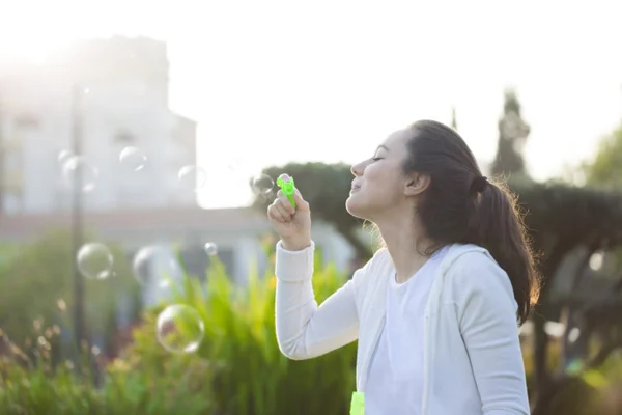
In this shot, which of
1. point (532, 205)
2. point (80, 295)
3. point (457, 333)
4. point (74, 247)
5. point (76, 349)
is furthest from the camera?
point (74, 247)

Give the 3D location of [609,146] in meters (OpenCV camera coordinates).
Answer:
(8.53, -1.74, 28.34)

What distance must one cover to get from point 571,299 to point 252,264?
390cm

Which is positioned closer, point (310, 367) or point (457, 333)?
point (457, 333)

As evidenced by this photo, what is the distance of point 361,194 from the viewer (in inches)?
89.4

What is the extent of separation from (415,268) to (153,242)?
103 ft

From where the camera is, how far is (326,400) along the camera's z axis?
589cm

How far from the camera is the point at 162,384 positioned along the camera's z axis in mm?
5242

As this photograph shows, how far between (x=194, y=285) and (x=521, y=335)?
20.1 feet

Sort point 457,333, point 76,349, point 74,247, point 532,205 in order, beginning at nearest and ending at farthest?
point 457,333
point 76,349
point 532,205
point 74,247

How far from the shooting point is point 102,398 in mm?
5082

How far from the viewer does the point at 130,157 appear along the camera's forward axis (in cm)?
562

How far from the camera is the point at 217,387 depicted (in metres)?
5.98

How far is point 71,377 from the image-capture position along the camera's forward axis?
206 inches

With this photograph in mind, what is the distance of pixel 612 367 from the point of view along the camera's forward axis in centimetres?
1130

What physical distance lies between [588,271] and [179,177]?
8070 millimetres

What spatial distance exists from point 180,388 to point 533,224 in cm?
355

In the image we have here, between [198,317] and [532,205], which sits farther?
[532,205]

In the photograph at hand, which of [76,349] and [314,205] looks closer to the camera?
[76,349]

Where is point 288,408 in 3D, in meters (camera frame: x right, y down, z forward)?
(-0.13, 1.19, 5.87)

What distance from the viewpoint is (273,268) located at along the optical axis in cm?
662

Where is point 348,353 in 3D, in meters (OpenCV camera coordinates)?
(0.22, 0.86, 5.82)

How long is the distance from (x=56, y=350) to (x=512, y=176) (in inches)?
158
